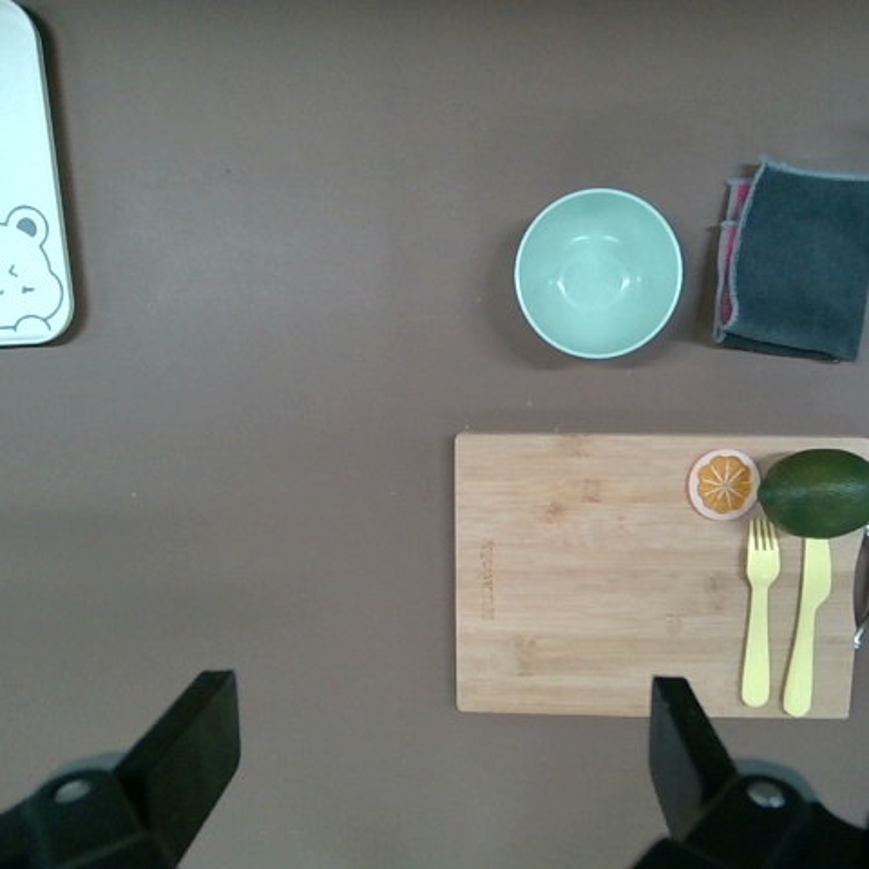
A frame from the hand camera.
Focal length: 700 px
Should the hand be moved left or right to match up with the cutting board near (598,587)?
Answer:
right
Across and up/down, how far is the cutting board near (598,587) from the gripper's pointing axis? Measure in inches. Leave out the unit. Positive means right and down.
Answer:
3.8, 4.3
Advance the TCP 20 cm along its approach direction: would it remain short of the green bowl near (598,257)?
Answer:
yes
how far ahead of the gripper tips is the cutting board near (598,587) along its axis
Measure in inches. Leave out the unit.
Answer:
15.7
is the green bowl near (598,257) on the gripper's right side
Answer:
yes
